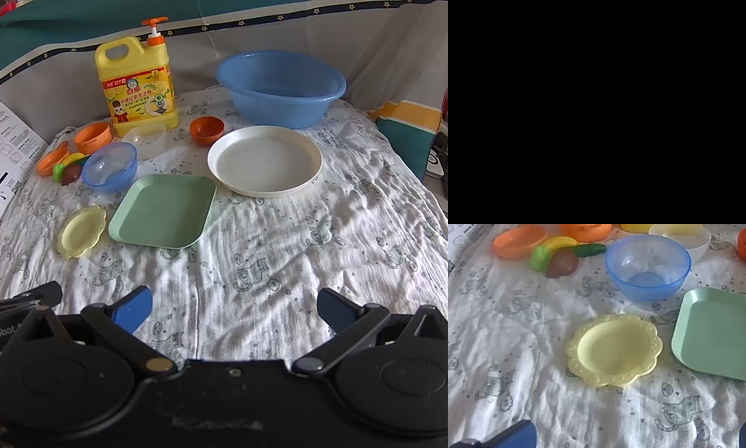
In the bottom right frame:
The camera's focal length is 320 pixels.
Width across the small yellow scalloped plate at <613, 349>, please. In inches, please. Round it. 4
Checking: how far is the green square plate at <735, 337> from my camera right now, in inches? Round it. 14
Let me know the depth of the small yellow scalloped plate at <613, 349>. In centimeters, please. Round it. 33
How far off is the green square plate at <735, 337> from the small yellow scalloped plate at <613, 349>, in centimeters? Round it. 14
